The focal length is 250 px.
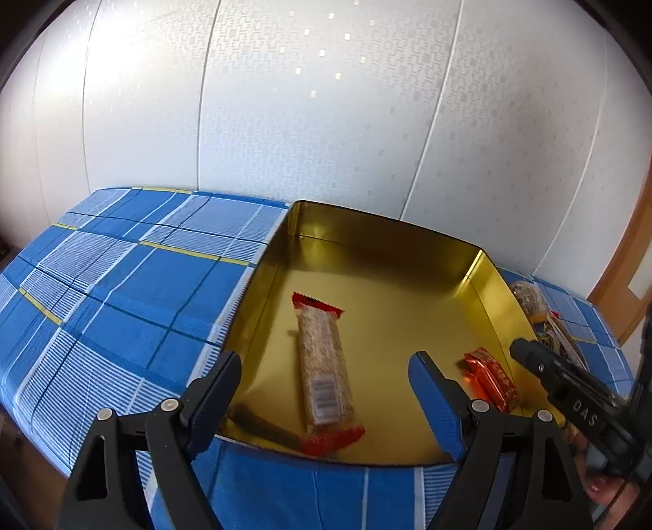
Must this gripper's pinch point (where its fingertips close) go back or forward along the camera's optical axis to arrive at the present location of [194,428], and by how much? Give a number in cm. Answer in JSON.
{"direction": "back", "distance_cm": 7.0}

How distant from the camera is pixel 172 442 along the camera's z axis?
0.165 ft

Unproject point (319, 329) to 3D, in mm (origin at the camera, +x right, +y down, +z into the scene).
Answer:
(-4, 32, 176)

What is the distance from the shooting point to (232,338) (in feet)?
0.47

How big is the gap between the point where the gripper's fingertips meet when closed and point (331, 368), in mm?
30

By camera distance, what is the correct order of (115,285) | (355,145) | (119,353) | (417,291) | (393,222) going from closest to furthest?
(119,353) < (115,285) < (417,291) < (393,222) < (355,145)

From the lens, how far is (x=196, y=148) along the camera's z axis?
367mm

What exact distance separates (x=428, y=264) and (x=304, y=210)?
0.19m

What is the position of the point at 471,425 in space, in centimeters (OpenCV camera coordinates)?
(4.8, 4.7, 6.2)

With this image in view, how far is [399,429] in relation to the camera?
0.16m

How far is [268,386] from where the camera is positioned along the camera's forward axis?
6.56 inches

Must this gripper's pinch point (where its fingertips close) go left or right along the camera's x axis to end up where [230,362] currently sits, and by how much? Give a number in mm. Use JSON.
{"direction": "left", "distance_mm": 39}

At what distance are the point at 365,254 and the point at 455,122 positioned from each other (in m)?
0.28

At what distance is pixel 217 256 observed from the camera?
0.886 ft

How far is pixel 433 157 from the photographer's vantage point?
35.3 cm

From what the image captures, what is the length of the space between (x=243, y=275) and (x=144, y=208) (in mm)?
260

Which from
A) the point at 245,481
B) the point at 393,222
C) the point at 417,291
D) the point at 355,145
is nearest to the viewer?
the point at 245,481

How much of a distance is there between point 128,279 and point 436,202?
1.572 ft

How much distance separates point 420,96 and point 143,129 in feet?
1.69

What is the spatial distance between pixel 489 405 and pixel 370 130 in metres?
0.40

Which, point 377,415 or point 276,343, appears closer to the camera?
point 377,415

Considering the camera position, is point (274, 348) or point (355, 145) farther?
point (355, 145)

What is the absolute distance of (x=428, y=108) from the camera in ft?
0.98

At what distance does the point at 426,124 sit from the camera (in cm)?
31.8

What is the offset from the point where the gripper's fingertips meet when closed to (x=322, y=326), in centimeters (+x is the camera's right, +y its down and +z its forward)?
(-0.2, -0.4, 4.7)

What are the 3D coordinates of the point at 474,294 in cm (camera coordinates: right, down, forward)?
(21.2, 1.6, 30.9)
